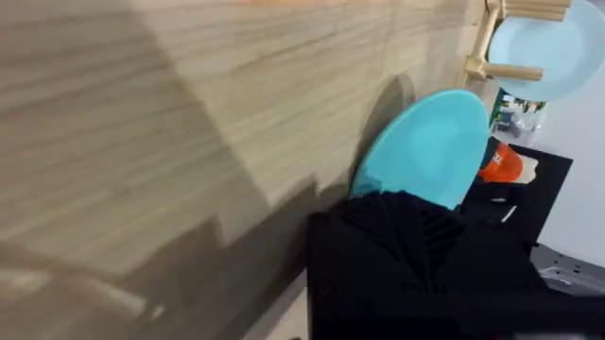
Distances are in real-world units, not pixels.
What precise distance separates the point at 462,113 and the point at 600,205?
266.7cm

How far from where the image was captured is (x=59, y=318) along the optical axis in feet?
0.24

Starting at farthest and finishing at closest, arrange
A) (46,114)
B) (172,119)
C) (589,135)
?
(589,135) > (172,119) > (46,114)

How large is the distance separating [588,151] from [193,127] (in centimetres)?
278.0

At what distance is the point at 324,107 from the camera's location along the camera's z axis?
14.1cm

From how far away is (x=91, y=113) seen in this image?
0.217 ft

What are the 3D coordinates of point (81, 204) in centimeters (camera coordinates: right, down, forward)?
(-4.4, 0.6, 7.0)

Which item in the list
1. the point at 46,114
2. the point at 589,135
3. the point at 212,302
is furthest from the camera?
the point at 589,135

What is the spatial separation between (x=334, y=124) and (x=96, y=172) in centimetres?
10.2

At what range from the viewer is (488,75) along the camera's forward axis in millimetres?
403

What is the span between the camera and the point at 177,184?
3.50 inches

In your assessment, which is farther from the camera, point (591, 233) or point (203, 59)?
point (591, 233)

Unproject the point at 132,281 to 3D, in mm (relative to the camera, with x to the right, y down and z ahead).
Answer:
(-42, 27, 86)

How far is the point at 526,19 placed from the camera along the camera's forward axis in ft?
1.28

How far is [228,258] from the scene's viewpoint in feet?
0.38

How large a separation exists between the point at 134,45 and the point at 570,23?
18.54 inches

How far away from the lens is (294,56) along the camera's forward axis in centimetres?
11.4

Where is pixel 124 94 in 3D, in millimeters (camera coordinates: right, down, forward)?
(-36, -16, 70)

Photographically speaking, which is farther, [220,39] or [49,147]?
[220,39]

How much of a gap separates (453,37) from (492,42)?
16.2cm

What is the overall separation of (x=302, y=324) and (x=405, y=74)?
16.3cm

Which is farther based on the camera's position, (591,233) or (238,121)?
(591,233)

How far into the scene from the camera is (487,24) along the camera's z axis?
37.1cm
